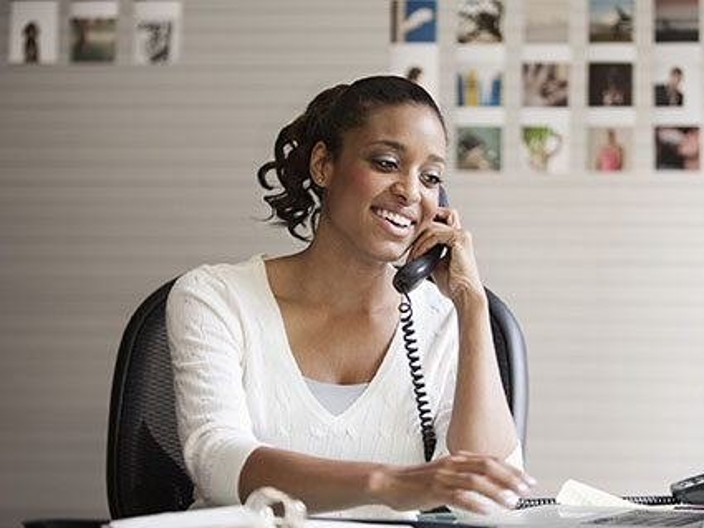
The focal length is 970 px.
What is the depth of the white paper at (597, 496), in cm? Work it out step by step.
Endpoints: (555, 497), (642, 505)
Real size ≈ 14.7 cm
Apparent size = √((642 − 555)² + (505 − 497)²) = 87 px
Distance from the camera = focal length × real size / apparent size = 970 × 14.7 / 87 = 163.9 cm
